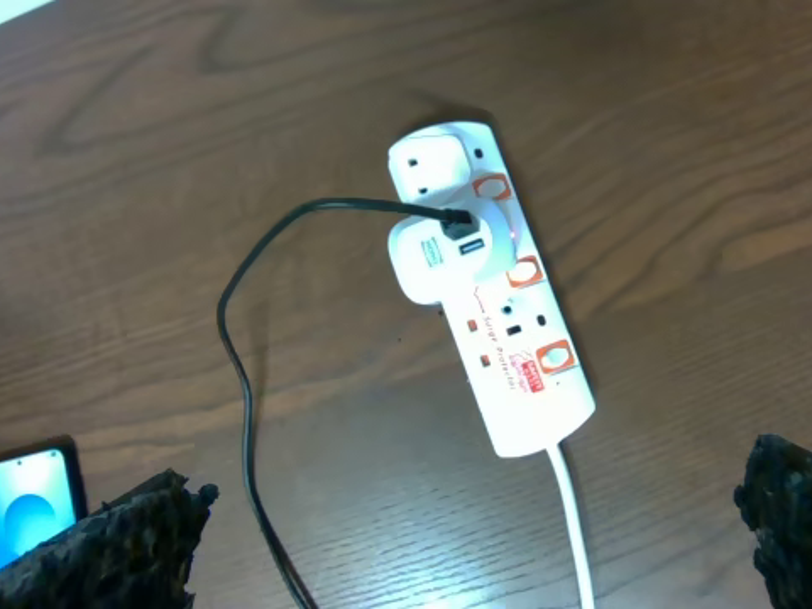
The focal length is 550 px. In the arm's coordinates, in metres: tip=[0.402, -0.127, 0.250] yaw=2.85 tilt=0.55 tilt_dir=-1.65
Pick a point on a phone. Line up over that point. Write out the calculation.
Phone: pixel (32, 498)
Spot straight below the gripper: (496, 402)
Offset right in the picture ≈ -0.324 m
Offset up in the picture ≈ -0.075 m
Picture right, in the arm's axes = (cos(yaw), sin(yaw)) = (cos(2.85), sin(2.85)) = (-0.958, 0.287)
Picture up, in the arm's axes = (-sin(yaw), cos(yaw)) = (-0.287, -0.958)
Move = offset right · picture right + offset up · picture up = -0.324 · (-0.958, 0.287) + (-0.075) · (-0.287, -0.958) = (0.332, -0.021) m
Target = tip + move = (0.402, -0.127) + (0.332, -0.021) = (0.734, -0.148) m
Distance to move = √(0.332² + (-0.021)²) = 0.333 m
Lined up before the move (within 0.02 m)? 0.333 ≥ 0.02, so no
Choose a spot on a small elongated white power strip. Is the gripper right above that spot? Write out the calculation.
Small elongated white power strip: pixel (469, 268)
Spot straight below the gripper: (496, 402)
Offset right in the picture ≈ -0.014 m
Offset up in the picture ≈ 0.074 m
Picture right, in the arm's axes = (cos(yaw), sin(yaw)) = (cos(2.85), sin(2.85)) = (-0.958, 0.287)
Picture up, in the arm's axes = (-sin(yaw), cos(yaw)) = (-0.287, -0.958)
Move = offset right · picture right + offset up · picture up = -0.014 · (-0.958, 0.287) + 0.074 · (-0.287, -0.958) = (-0.008, -0.075) m
Target = tip + move = (0.402, -0.127) + (-0.008, -0.075) = (0.394, -0.202) m
Distance to move = √((-0.008)² + (-0.075)²) = 0.075 m
Lined up (within 0.02 m)? 0.075 ≥ 0.02, so no
